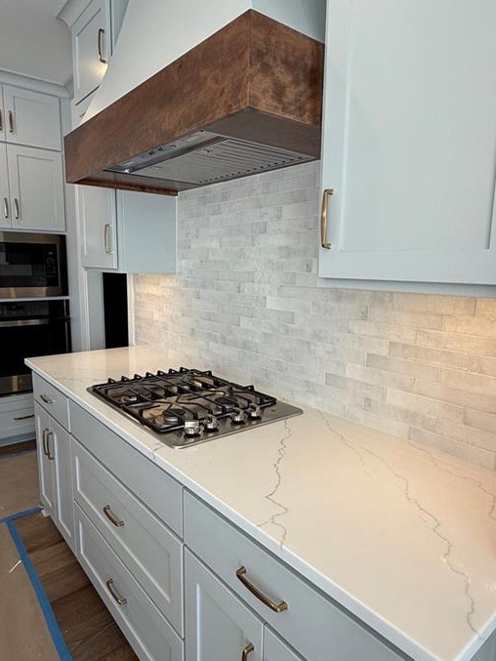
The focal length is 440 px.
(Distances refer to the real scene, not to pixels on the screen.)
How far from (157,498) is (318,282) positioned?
0.75 metres

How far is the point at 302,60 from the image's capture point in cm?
106

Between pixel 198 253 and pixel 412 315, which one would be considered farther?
pixel 198 253

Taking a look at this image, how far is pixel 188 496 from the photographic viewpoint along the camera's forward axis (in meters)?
1.10

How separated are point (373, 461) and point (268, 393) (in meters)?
0.67

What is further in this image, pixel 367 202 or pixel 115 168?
pixel 115 168

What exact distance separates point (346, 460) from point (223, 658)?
1.84ft

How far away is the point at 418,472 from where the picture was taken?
3.66ft

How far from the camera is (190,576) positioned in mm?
1119

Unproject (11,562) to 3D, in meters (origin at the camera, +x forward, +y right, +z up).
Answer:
(2.08, -1.12, -1.10)

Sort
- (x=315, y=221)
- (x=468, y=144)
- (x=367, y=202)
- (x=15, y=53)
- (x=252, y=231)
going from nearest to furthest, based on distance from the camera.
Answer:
(x=468, y=144) → (x=367, y=202) → (x=315, y=221) → (x=252, y=231) → (x=15, y=53)

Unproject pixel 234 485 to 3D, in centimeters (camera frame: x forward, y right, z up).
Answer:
(102, -3, -36)

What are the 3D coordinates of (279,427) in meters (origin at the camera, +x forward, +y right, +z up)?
(1.40, 0.10, -0.31)

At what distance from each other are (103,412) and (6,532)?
1356 mm

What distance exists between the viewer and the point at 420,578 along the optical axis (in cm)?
73

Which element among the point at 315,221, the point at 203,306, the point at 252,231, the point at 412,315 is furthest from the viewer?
the point at 203,306

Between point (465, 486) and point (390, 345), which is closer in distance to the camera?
point (465, 486)

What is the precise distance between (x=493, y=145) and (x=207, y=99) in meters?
0.69

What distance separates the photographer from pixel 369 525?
0.88m

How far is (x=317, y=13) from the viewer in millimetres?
1158

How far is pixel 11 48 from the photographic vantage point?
2.56 meters

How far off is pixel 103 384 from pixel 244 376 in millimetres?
594

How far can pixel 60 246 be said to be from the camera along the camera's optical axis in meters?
3.35
